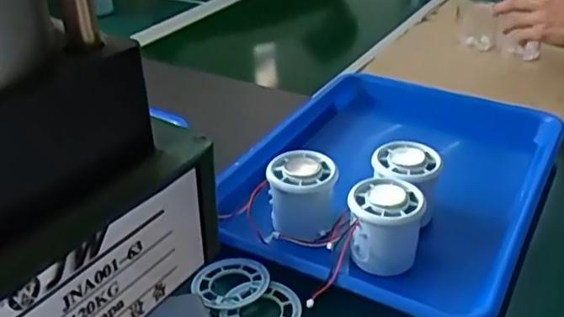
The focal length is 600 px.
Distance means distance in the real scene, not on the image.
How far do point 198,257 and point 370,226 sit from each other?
0.976 feet

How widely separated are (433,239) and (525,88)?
1.705 ft

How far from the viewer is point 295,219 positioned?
1.609ft

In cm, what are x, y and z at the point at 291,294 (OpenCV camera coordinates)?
(0.7, 9.9, 43.6)

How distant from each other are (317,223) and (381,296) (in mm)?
100

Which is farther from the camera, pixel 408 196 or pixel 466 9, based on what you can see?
pixel 466 9

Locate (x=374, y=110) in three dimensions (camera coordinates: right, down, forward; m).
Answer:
(0.111, -0.058, 0.716)

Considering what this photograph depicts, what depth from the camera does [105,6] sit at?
40.48 inches

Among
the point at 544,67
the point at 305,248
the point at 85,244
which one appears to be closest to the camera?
the point at 85,244

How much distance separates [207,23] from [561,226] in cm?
81.9

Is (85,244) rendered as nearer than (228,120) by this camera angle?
Yes

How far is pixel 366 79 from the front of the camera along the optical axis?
28.03 inches

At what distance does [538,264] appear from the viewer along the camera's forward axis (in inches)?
30.40

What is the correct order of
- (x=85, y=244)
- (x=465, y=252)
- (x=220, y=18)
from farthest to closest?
(x=220, y=18), (x=465, y=252), (x=85, y=244)

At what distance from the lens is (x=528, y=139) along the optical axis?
0.644 m

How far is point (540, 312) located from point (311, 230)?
1.496 ft

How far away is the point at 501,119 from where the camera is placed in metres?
0.649

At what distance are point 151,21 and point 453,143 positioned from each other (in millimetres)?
717

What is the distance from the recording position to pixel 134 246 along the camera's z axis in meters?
0.130

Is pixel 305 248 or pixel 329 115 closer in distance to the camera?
pixel 305 248

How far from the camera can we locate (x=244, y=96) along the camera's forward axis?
2.431ft

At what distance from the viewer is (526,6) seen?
0.776 meters

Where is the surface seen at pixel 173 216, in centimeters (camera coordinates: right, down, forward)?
(-2.5, 1.4, 14.0)
